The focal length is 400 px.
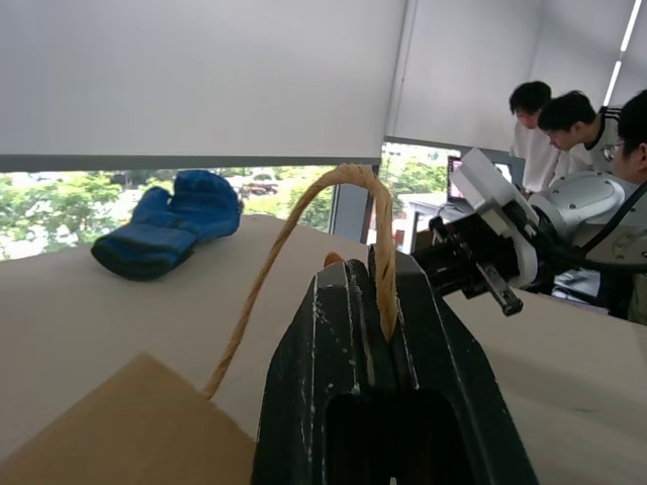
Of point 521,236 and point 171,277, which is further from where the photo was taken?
point 171,277

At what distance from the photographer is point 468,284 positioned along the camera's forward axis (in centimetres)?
28.0

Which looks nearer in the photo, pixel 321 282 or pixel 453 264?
pixel 321 282

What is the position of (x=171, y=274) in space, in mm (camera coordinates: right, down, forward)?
(-205, 39, 544)

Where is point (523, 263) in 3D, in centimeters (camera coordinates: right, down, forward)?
(13.1, 1.2, 26.7)

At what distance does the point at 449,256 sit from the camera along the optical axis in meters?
0.28

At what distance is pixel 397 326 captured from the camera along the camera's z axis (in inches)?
2.51

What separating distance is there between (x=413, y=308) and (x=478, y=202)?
0.712 ft

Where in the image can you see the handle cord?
(292, 219)

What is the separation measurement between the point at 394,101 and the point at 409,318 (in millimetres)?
1504

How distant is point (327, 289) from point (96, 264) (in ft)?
1.85

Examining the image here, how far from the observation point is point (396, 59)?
54.11 inches

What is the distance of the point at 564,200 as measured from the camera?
31.2 cm

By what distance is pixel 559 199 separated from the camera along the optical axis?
31.4 centimetres

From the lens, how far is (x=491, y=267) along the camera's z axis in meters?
0.27

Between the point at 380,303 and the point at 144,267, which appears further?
the point at 144,267

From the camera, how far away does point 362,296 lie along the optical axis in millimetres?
71
